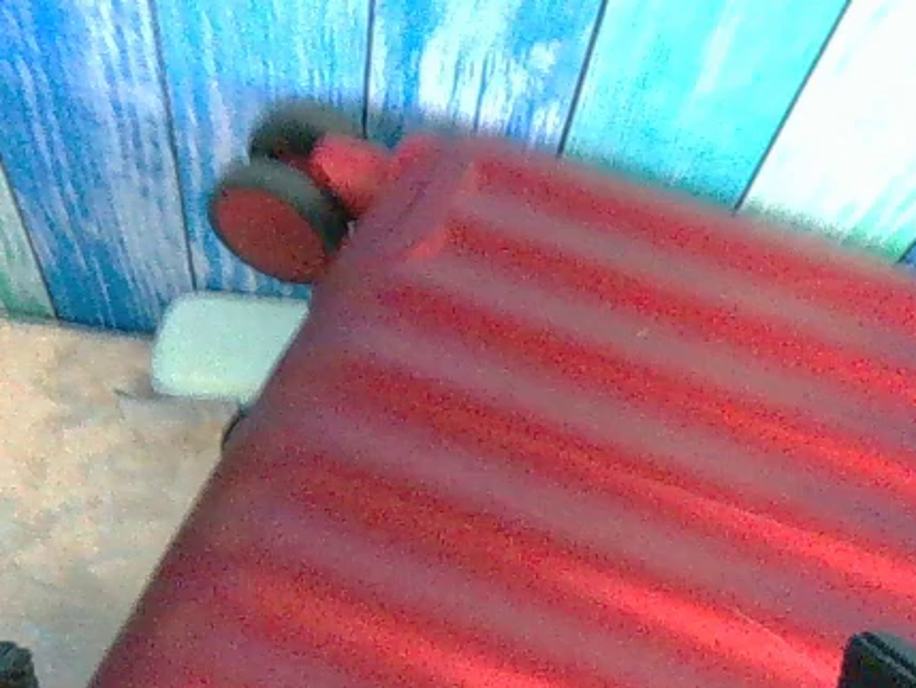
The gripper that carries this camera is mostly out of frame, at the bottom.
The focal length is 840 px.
How much lateral travel brings the tool tip in line with the wheel at (x=278, y=221), in millimeters?
Answer:
Left: 57 mm.
how far ahead along the gripper direction is the wheel at (x=278, y=221)
Use millimeters.
Answer:
Approximately 226 mm.
